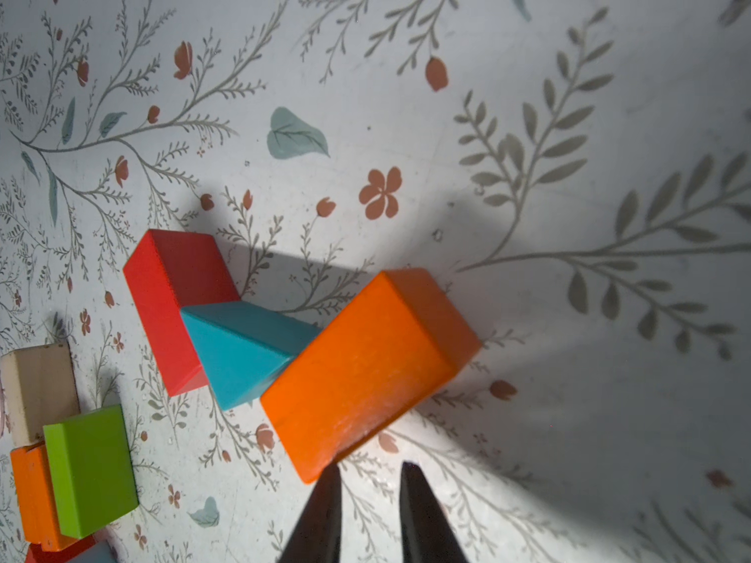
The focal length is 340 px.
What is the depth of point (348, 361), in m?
0.09
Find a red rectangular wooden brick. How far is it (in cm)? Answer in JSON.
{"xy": [174, 271], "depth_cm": 13.2}
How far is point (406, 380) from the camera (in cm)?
8.1
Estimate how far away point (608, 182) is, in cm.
8.2
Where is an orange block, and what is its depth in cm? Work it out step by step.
Pixel: (397, 343)
Edge pixels: (328, 326), (396, 417)
Span in the image = √((396 − 328)² + (417 − 326)²) = 114 px
Physical span ≈ 2.8 cm
Depth = focal length × physical span ÷ span in the image = 340 × 2.8 ÷ 114 = 8.4 cm
